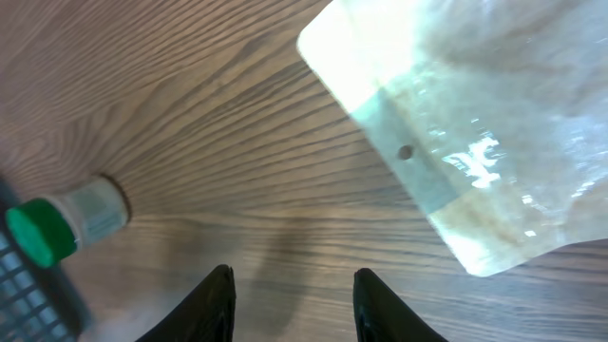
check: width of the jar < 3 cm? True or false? false
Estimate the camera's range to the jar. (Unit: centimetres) 29.0 cm
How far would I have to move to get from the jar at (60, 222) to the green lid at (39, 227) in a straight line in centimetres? 1.5 cm
